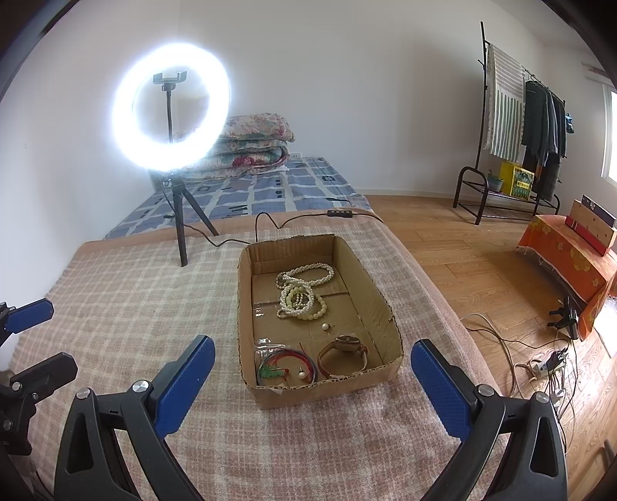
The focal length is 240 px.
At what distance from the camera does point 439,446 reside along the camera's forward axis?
176 mm

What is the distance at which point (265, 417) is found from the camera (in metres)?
0.224

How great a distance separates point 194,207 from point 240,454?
1.646 feet

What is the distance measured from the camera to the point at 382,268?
0.438 meters

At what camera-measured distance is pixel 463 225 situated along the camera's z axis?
140.1 cm

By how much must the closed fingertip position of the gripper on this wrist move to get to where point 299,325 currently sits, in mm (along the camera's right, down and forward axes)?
(-17, 44, 201)

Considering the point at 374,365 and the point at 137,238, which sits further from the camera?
the point at 137,238

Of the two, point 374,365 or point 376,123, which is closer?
point 374,365

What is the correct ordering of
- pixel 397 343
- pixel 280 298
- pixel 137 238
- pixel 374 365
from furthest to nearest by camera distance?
pixel 137 238 → pixel 280 298 → pixel 374 365 → pixel 397 343

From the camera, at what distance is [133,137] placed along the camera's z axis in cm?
33.4

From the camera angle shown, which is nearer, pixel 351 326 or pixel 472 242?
pixel 351 326

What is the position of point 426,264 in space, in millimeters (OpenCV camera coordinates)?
(549, -18, 1031)

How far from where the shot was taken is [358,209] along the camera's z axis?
0.680 metres

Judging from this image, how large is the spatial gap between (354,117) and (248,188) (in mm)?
1052

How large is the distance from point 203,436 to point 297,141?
5.561 ft

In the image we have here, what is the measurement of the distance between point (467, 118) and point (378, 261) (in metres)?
2.012

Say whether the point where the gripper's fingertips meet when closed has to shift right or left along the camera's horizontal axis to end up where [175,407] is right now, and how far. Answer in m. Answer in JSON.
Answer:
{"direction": "left", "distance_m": 0.053}

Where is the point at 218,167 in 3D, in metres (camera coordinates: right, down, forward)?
(-0.481, -0.527, 1.089)

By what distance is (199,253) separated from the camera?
500mm

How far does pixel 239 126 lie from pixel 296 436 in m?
1.206

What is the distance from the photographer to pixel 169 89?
0.293 meters

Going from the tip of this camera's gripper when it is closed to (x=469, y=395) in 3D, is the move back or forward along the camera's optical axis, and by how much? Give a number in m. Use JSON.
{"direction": "back", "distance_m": 0.072}

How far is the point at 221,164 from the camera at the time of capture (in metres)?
1.085

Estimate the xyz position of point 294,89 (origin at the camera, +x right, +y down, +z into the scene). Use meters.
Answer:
(-0.110, -1.213, 1.270)

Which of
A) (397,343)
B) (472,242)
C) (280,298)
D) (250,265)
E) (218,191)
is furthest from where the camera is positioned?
(472,242)

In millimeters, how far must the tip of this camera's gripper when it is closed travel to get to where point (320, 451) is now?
164

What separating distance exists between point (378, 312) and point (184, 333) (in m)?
0.283
